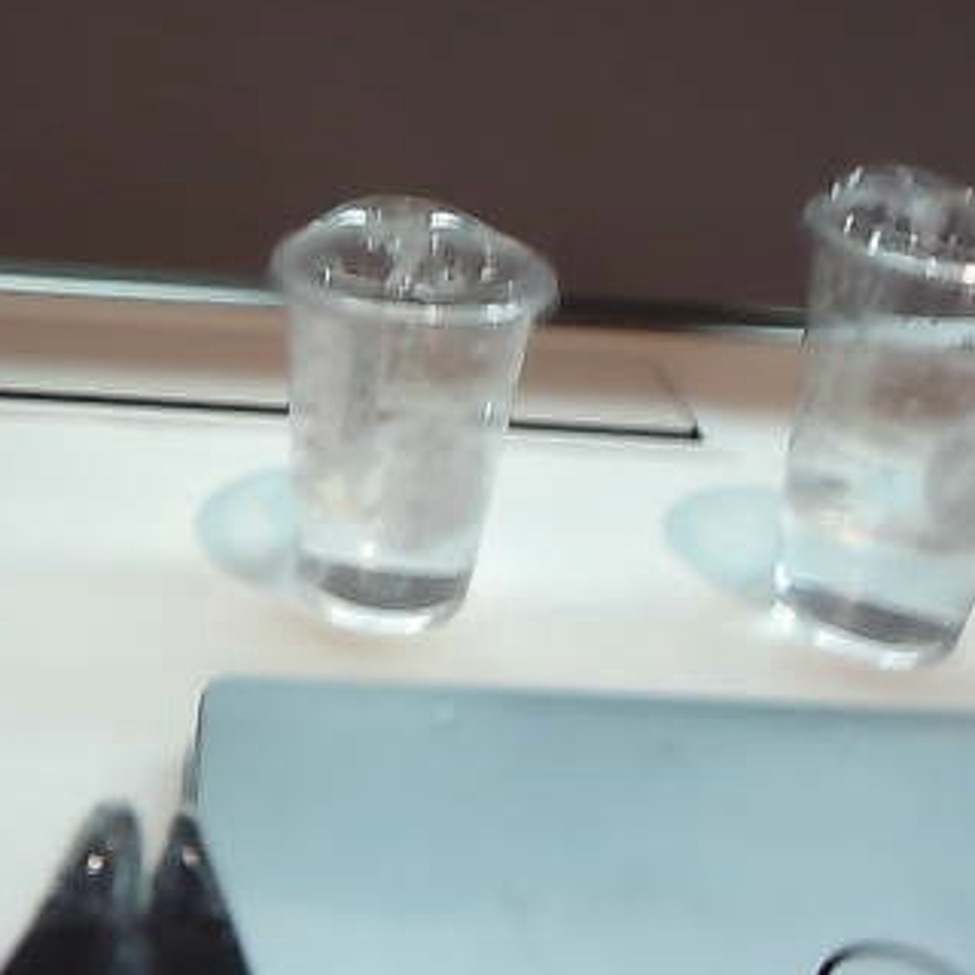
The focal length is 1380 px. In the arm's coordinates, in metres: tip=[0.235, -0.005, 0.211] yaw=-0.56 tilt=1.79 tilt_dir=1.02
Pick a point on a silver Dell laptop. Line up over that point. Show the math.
Silver Dell laptop: pixel (446, 860)
Spot straight below the gripper: below the image
Error right in the image ≈ 0.057 m
Error up in the image ≈ 0.214 m
Image right, in the arm's axes = (cos(yaw), sin(yaw)) = (cos(-0.56), sin(-0.56)) = (0.847, -0.531)
Image up, in the arm's axes = (-sin(yaw), cos(yaw)) = (0.531, 0.847)
Move = error right × image right + error up × image up = 0.057 × (0.847, -0.531) + 0.214 × (0.531, 0.847) = (0.162, 0.151) m
Goal = tip + move = (0.235, -0.005) + (0.162, 0.151) = (0.397, 0.146) m
Distance to move = √(0.162² + 0.151²) = 0.221 m
Lined up already (within 0.02 m)? 0.221 ≥ 0.02, so no
